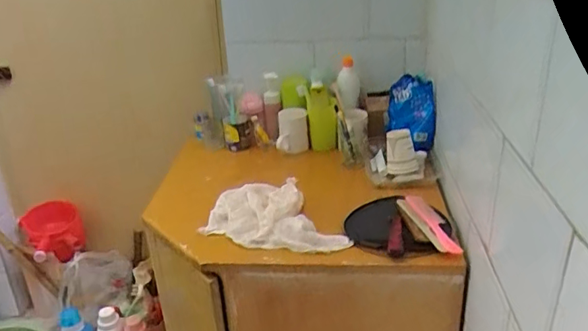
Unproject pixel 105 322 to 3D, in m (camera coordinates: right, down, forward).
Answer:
(-0.563, 0.468, 1.564)

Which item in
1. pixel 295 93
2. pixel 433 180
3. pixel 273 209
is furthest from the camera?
pixel 295 93

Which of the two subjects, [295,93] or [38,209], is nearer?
[295,93]

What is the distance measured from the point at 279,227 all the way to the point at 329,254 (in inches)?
4.18

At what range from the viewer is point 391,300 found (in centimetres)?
95.7

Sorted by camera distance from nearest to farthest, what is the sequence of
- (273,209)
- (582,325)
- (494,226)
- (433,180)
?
(582,325) → (494,226) → (273,209) → (433,180)

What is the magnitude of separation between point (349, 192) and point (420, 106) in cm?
27.3

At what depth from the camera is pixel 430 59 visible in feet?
4.41

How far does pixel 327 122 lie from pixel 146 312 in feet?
2.86

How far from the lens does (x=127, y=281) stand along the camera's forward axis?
1.75 meters

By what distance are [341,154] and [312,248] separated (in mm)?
367

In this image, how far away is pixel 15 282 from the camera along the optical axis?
6.039ft

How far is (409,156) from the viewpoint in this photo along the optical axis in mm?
1232

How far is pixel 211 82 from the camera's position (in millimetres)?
1520

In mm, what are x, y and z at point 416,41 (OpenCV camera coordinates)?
(335, -338, 1430)

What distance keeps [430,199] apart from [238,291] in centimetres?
46.9

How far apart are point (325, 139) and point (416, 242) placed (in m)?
0.55

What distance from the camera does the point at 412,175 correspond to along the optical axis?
47.42 inches

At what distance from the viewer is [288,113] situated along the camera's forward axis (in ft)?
4.49

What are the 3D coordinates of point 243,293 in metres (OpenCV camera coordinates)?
(-0.095, 0.241, 0.987)

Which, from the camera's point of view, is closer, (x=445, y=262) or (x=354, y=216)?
(x=445, y=262)

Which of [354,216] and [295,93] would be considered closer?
[354,216]

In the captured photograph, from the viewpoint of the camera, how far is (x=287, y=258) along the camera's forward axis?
3.185 feet
